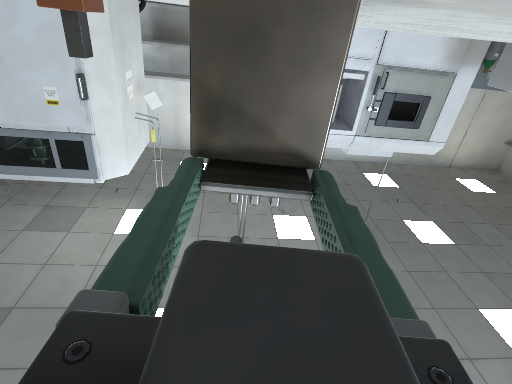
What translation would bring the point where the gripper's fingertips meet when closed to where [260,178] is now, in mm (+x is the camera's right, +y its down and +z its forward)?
(2, 1, -10)

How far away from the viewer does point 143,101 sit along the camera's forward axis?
4036 millimetres

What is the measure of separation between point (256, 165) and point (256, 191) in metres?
0.026

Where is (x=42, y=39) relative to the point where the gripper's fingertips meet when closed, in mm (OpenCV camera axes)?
(-1847, -1310, 2385)

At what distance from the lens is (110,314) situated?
0.198 feet

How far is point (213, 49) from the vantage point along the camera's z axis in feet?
0.453

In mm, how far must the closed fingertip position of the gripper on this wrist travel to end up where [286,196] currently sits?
25

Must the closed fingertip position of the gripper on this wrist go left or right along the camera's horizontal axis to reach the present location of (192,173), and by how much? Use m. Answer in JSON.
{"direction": "left", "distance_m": 0.032}

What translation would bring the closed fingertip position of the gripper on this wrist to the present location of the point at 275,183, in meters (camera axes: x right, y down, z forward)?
(0.010, 0.004, -0.013)

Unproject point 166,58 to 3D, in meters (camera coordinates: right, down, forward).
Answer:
(-1.904, -2.841, 6.282)

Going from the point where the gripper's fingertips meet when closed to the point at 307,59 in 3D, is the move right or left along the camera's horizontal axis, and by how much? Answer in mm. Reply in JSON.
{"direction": "right", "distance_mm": 24}

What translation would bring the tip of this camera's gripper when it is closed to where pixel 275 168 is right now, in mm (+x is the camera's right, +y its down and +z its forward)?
(11, -5, 3)

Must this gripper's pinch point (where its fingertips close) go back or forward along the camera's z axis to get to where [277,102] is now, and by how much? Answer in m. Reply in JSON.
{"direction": "back", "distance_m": 0.018}

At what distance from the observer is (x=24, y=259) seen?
12.588 feet

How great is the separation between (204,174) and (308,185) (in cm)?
5.6

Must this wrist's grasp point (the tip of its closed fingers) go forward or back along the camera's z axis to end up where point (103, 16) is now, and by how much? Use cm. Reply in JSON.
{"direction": "forward", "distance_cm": 252.8}

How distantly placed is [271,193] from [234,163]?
33mm

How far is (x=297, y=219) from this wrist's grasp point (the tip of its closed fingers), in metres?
5.187

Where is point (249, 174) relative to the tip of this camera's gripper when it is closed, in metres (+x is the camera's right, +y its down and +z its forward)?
(-0.004, -0.001, -0.007)

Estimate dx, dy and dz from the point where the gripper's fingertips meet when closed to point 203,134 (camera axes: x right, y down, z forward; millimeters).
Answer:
(-29, -23, -9)
